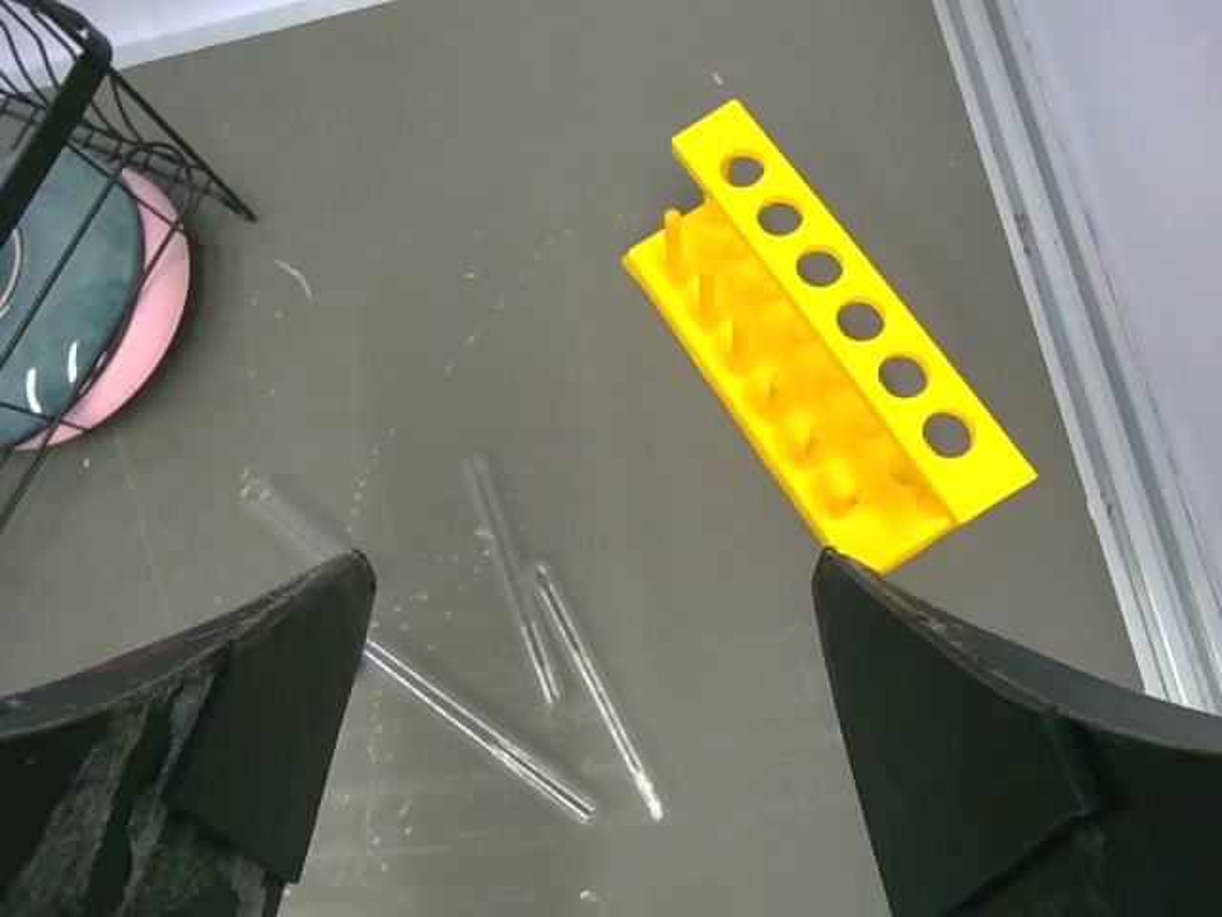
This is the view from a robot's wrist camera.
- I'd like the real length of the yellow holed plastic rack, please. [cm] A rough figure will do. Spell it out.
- Twenty-three centimetres
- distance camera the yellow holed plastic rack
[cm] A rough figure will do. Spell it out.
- Forty centimetres
